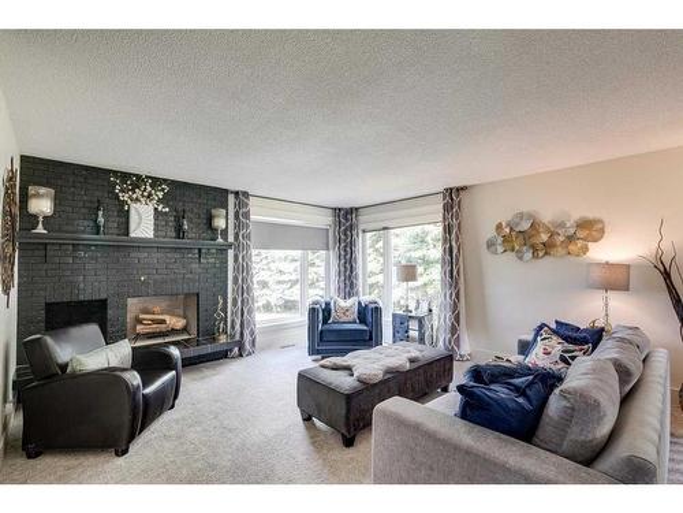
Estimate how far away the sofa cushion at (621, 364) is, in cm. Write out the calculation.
Edge pixels: (604, 338), (635, 383)
True size ≈ 28.1 cm
Size in pixels = √((635 − 604)² + (383 − 338)²) = 55 px
Focal length ≈ 330 px
Depth = focal length × true size ÷ size in pixels = 330 × 28.1 ÷ 55 = 168.6 cm
